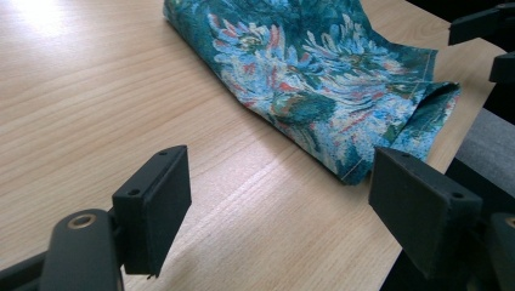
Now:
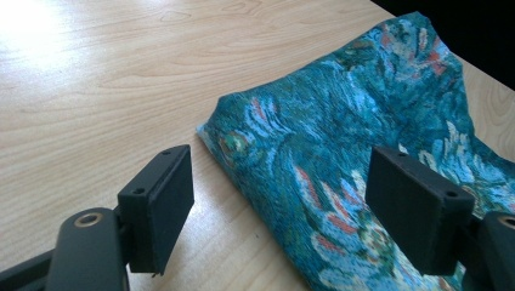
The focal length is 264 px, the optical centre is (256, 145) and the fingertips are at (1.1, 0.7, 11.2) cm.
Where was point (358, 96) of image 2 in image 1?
out of view
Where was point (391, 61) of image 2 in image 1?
out of view
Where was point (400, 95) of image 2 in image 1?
out of view
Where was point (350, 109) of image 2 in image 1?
[264, 1]
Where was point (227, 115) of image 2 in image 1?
out of view
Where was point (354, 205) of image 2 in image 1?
[243, 31]
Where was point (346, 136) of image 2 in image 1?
[256, 12]
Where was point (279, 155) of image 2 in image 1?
[201, 7]
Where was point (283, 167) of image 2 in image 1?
[202, 12]
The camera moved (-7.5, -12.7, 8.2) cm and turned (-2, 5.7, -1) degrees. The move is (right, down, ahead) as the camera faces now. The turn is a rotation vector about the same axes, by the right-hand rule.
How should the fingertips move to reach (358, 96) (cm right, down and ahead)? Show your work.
Same point in image 1: out of view, so can't triangulate
Estimated depth: about 18.4 cm
Right of the camera = (x - centre x) * depth / focal length = (358 - 256) * 18.4 / 264 = 7.1 cm
Down from the camera = (y - centre y) * depth / focal length = (96 - 145) * 18.4 / 264 = -3.4 cm
From the fingertips = (right, down, depth) - fingertips = (7.1, -3.4, 18.4) - (1.1, 0.7, 11.2) = (6.0, -4.1, 7.2) cm
If I closed now, would that point be between the fingertips? no
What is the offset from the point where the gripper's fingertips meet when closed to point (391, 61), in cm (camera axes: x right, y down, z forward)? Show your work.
Same point in image 1: out of view, so can't triangulate
Estimated depth: about 19.7 cm
Right of the camera = (x - centre x) * depth / focal length = (391 - 256) * 19.7 / 264 = 10.1 cm
Down from the camera = (y - centre y) * depth / focal length = (61 - 145) * 19.7 / 264 = -6.3 cm
From the fingertips = (right, down, depth) - fingertips = (10.1, -6.3, 19.7) - (1.1, 0.7, 11.2) = (9.0, -7.0, 8.5) cm
If I closed now, would that point be between the fingertips? no
